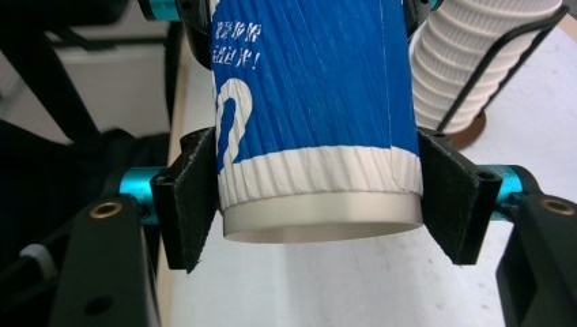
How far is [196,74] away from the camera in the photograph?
351mm

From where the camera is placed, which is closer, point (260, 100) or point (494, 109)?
point (260, 100)

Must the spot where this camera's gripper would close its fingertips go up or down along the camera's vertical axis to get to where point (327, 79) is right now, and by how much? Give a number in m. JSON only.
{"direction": "up", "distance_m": 0.027}

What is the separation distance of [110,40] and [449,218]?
5.935 feet

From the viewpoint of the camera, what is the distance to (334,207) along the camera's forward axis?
7.0 centimetres

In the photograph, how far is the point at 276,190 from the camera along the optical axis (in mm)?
73

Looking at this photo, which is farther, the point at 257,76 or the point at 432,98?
the point at 432,98

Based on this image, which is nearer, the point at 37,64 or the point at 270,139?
the point at 270,139

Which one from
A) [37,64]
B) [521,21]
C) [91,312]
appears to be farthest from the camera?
[37,64]

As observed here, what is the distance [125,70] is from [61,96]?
43.82 inches

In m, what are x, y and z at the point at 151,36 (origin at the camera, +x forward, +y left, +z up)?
(1.480, 0.688, 0.638)

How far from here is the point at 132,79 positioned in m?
1.35

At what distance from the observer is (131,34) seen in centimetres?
148.7

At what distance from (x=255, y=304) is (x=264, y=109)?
0.18 meters

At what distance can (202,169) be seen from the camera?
0.09m

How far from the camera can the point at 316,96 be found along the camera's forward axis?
0.237 ft

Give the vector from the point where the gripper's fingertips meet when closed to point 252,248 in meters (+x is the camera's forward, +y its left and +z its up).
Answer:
(0.121, 0.037, -0.061)

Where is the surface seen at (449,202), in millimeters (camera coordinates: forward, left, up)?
(83, -45, -11)

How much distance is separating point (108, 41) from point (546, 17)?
1.77 m

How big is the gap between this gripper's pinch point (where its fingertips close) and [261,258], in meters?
0.14

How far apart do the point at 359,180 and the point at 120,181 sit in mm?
65

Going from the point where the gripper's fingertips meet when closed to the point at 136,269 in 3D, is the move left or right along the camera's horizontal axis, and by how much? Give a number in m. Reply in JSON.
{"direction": "left", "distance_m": 0.036}

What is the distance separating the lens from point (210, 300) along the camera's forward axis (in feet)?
0.70

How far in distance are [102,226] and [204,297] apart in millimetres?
174

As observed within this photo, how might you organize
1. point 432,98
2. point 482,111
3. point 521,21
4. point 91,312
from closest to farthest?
point 91,312 < point 521,21 < point 432,98 < point 482,111

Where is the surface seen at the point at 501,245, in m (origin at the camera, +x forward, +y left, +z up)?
(0.236, -0.171, -0.066)

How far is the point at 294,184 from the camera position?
7.2 cm
